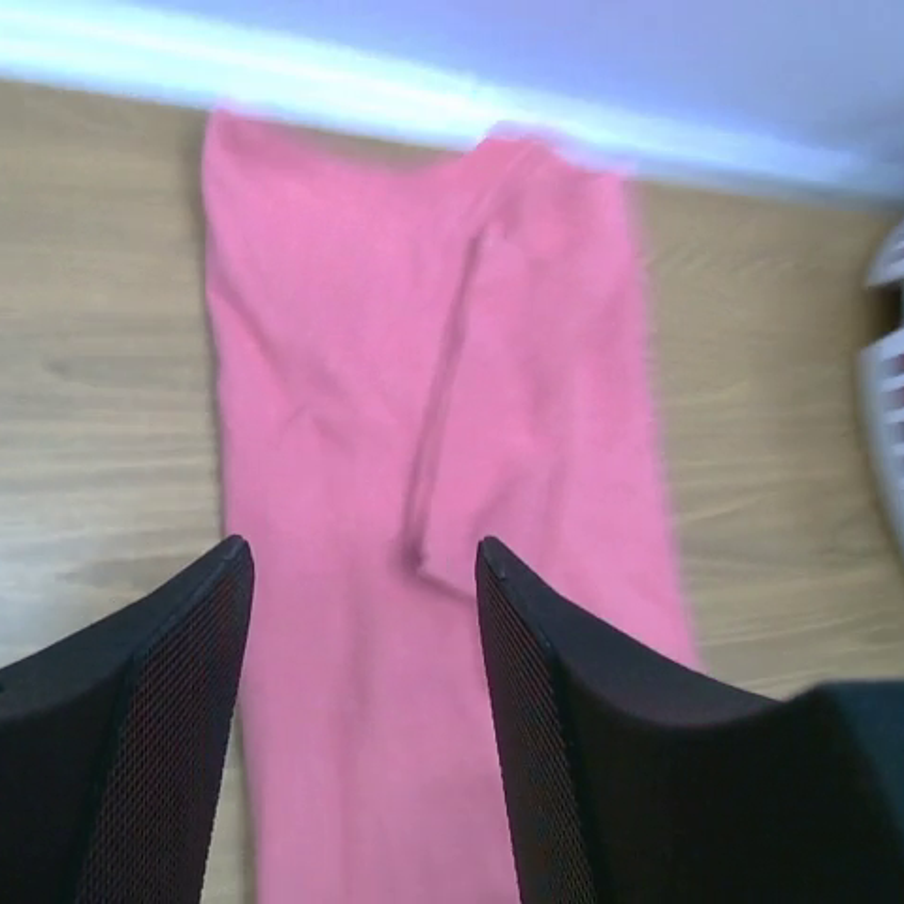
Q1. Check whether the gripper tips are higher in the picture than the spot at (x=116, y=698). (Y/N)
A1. Y.

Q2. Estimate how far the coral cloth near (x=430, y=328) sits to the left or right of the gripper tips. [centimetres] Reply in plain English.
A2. The lateral offset of the coral cloth near (x=430, y=328) from the gripper fingertips is 2.7 centimetres right.

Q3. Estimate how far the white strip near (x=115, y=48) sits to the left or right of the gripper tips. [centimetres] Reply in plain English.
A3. The lateral offset of the white strip near (x=115, y=48) from the gripper fingertips is 12.5 centimetres left.

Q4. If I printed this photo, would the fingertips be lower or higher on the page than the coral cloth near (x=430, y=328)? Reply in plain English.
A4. The fingertips are lower in the photo.

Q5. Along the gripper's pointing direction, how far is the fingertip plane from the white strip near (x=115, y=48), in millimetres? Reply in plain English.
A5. Ignoring sideways offset, the white strip near (x=115, y=48) is ahead of the fingertips along the gripper's pointing direction by 293 millimetres.

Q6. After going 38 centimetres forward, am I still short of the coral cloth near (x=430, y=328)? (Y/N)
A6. N

